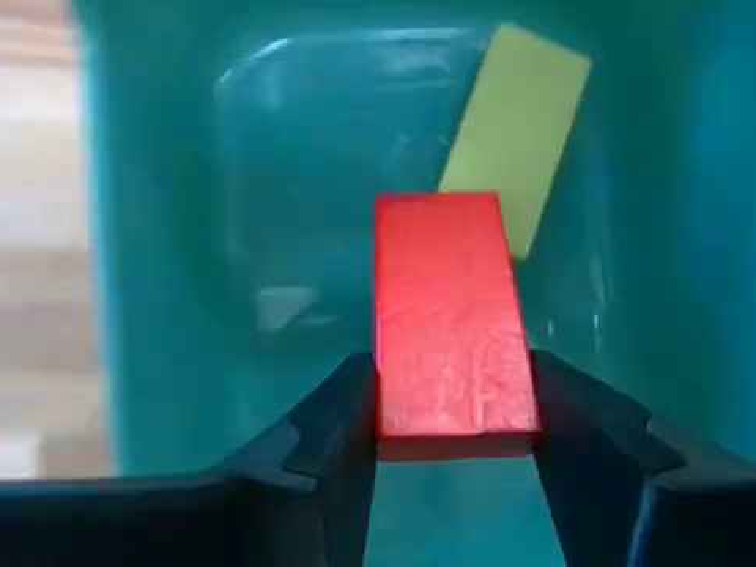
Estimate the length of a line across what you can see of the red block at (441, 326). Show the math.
Actual size ≈ 3.0 cm
Edges: (374, 329), (522, 323)
Apparent size = √((522 - 374)² + (329 - 323)²) = 148 px
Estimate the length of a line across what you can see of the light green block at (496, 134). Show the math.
Actual size ≈ 3.0 cm
Edges: (462, 122), (560, 157)
Apparent size = √((560 - 462)² + (157 - 122)²) = 104 px
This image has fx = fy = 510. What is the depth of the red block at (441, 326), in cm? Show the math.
Distance from the camera = focal length × actual size / apparent size = 510 × 3.0 / 148 = 10.3 cm
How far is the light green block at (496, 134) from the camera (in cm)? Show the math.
Distance from the camera = focal length × actual size / apparent size = 510 × 3.0 / 104 = 14.7 cm
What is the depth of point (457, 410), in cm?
9.3
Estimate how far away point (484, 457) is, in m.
0.097
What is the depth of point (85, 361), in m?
0.143
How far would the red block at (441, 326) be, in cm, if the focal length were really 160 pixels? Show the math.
Distance from the camera = focal length × actual size / apparent size = 160 × 3.0 / 148 = 3.2 cm
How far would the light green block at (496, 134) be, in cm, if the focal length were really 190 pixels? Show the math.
Distance from the camera = focal length × actual size / apparent size = 190 × 3.0 / 104 = 5.5 cm
